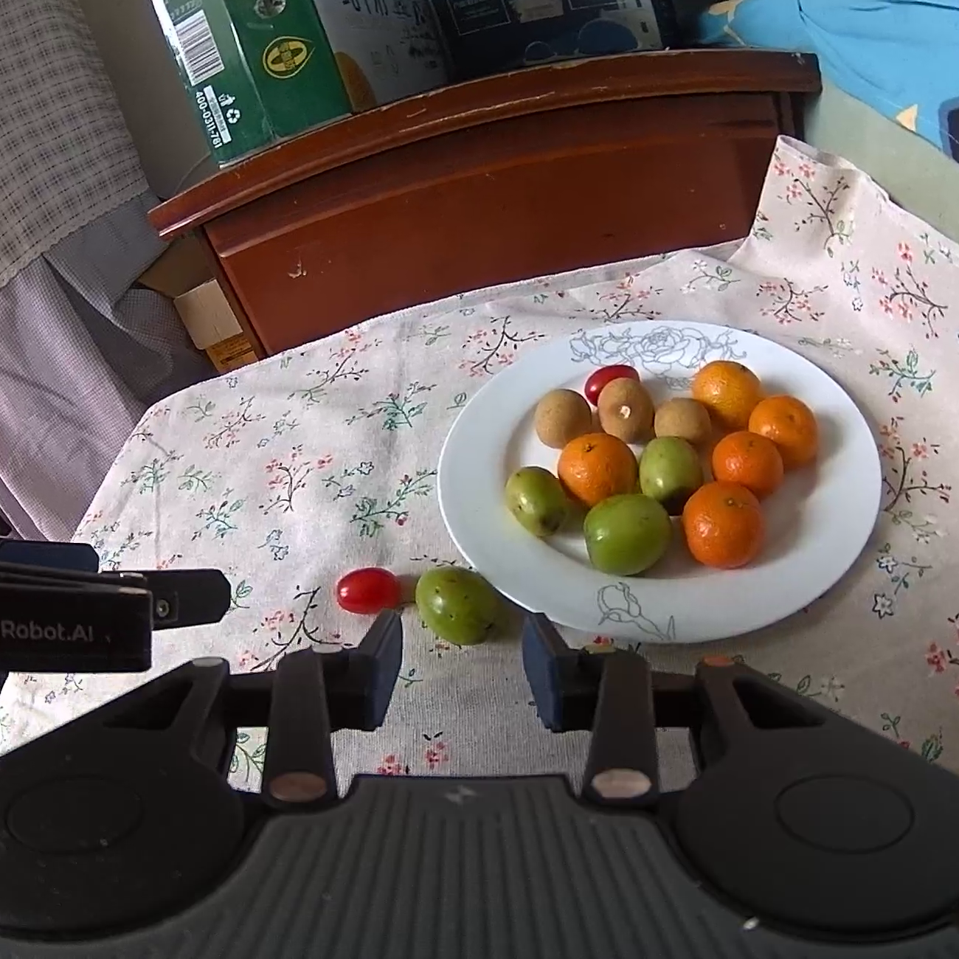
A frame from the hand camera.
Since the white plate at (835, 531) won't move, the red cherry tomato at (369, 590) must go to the right in the image to meet it.
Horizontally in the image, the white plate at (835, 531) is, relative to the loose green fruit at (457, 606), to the right.
